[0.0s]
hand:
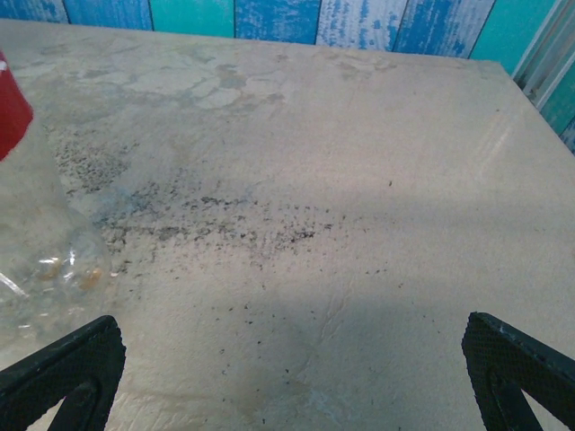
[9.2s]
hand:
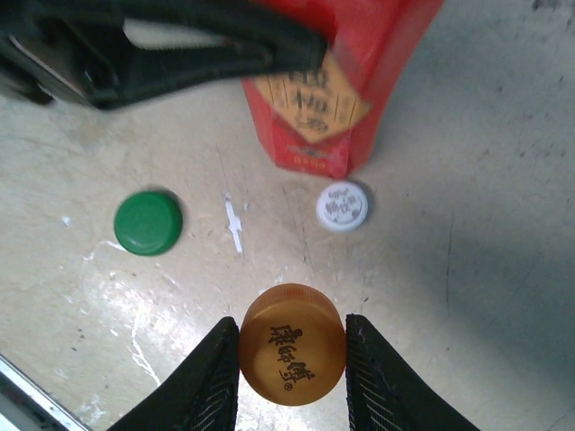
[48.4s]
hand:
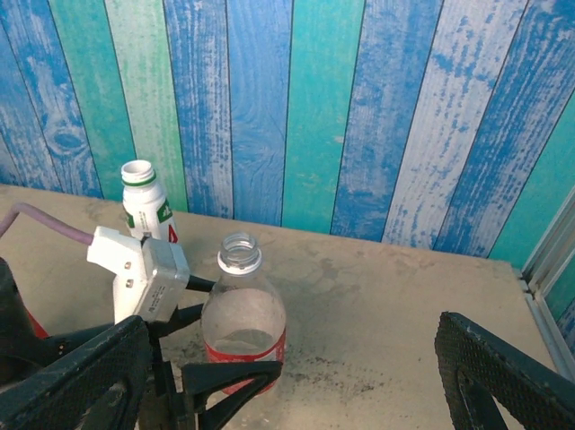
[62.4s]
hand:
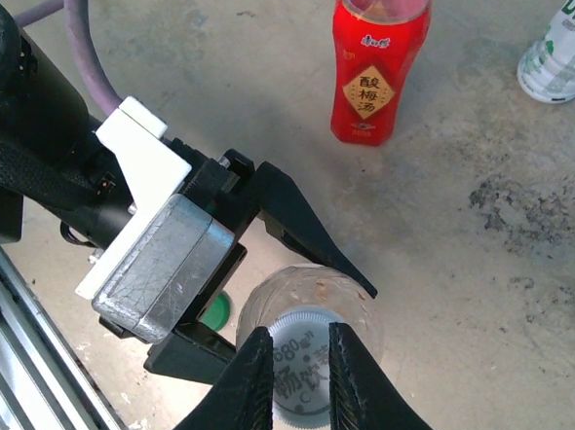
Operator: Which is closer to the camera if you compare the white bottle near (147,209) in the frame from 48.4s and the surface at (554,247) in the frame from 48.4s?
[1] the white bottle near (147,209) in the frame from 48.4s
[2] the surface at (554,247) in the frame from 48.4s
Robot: 1
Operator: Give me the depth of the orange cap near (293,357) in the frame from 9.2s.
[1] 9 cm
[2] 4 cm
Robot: 1
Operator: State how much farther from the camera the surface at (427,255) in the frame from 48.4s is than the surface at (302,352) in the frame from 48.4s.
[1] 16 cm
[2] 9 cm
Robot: 1
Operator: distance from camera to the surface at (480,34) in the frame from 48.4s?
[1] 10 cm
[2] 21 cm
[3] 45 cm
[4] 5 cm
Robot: 3
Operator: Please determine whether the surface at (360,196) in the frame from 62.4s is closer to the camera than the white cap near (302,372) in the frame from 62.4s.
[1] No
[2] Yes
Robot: 1
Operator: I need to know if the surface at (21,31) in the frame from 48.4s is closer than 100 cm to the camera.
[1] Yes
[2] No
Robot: 1
